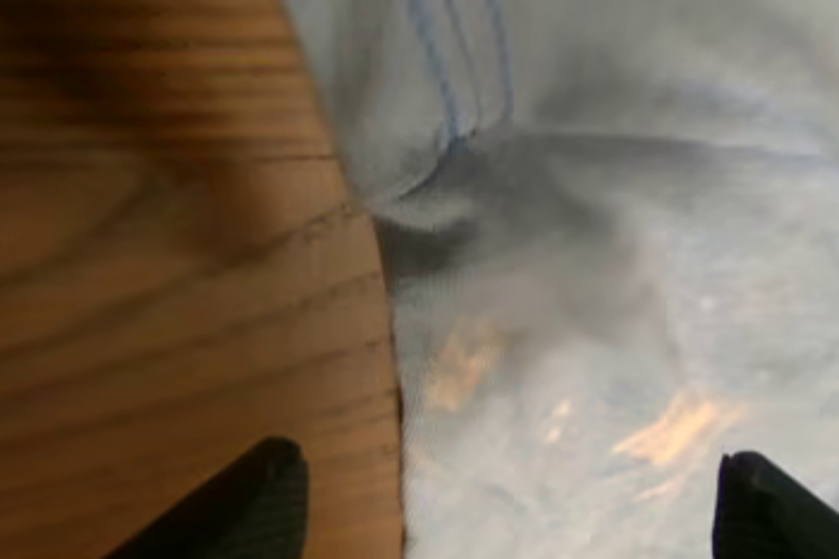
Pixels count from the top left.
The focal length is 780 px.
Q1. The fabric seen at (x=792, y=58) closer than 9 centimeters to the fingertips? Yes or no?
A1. yes

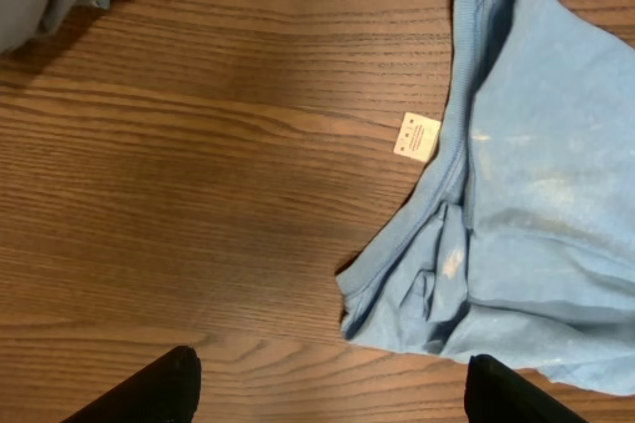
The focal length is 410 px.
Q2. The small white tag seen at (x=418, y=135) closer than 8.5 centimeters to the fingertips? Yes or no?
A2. no

